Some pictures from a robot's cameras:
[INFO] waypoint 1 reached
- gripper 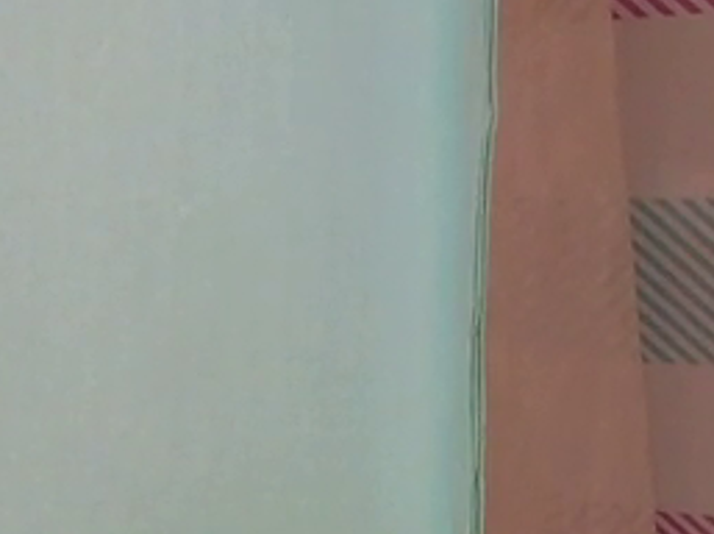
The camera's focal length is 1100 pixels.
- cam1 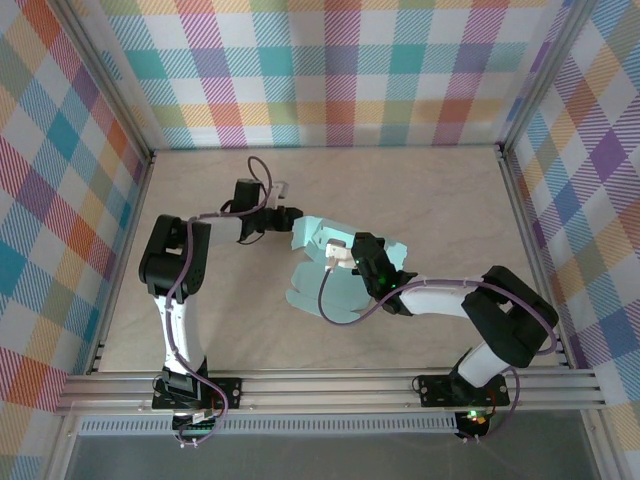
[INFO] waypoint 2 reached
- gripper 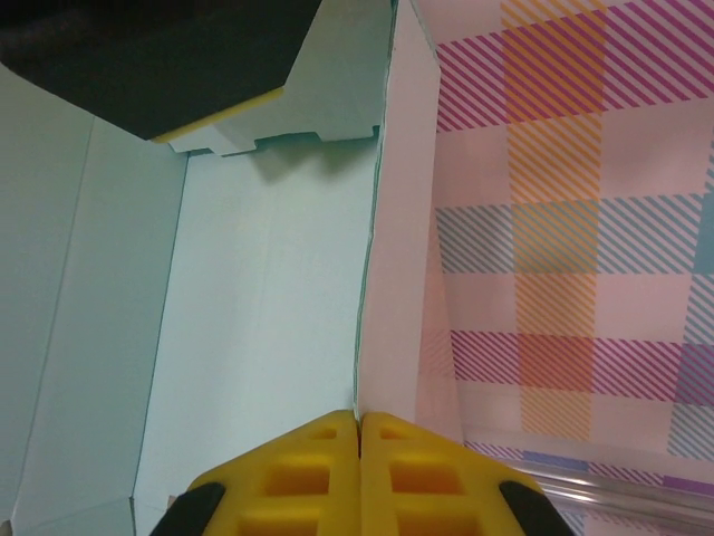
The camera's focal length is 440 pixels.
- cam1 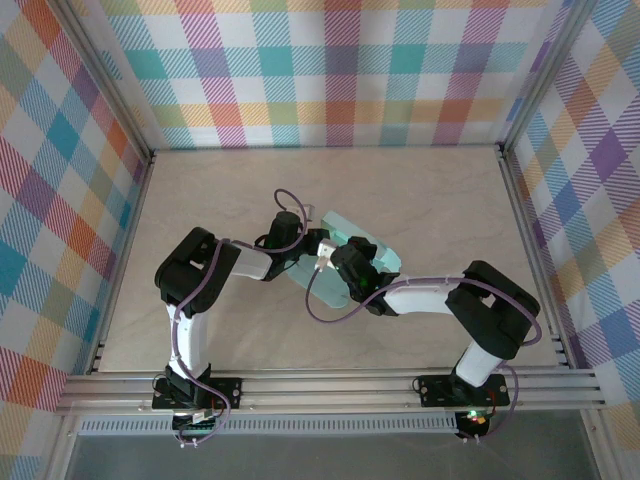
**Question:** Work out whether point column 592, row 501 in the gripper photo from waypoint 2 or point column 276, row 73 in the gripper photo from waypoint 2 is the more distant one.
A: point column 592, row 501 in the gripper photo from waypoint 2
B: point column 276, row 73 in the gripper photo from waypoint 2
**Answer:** A

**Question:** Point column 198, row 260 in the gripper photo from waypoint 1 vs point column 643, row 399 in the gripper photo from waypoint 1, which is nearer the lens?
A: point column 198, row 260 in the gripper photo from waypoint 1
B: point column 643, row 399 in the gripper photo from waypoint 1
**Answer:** A

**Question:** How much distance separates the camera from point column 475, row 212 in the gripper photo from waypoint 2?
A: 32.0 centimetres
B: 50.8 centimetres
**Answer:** B

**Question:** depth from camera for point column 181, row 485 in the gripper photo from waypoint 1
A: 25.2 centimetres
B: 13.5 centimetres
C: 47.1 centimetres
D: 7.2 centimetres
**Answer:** B

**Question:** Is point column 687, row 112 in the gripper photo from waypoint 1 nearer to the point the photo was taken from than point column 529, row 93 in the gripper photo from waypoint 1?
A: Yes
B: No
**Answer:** B

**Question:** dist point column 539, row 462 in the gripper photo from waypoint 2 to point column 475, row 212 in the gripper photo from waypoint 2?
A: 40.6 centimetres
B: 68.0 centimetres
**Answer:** A

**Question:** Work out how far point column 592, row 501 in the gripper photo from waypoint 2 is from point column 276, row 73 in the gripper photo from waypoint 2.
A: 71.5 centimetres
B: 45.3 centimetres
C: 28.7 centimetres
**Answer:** A

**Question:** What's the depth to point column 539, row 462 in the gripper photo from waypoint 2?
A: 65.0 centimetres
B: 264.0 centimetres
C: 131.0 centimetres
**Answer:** A

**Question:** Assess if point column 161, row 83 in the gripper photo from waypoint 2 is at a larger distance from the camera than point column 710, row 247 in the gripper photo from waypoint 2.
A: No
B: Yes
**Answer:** A

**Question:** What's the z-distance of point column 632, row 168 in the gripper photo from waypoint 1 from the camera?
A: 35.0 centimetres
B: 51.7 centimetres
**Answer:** B

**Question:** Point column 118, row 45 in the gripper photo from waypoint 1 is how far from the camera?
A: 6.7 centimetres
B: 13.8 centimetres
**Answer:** B

